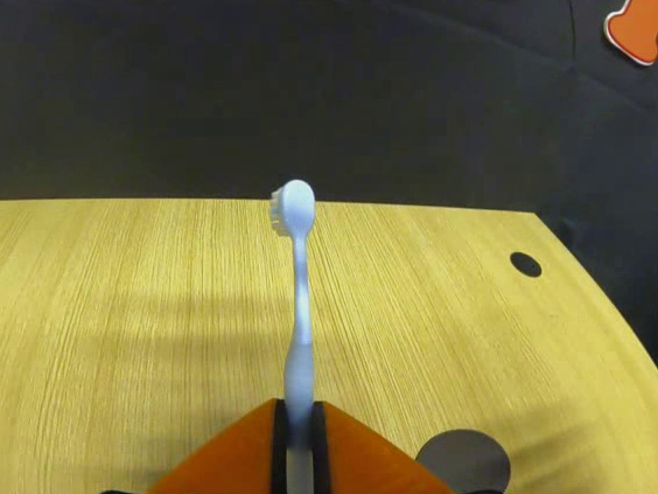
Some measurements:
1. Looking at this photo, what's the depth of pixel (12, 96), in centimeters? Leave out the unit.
30.5
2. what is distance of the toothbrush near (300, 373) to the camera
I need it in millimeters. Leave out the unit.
145
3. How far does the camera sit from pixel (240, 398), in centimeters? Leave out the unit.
30.8
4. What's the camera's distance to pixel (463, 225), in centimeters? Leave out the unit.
60.4
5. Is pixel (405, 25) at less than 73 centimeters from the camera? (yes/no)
Yes.
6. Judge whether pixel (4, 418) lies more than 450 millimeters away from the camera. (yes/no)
No.
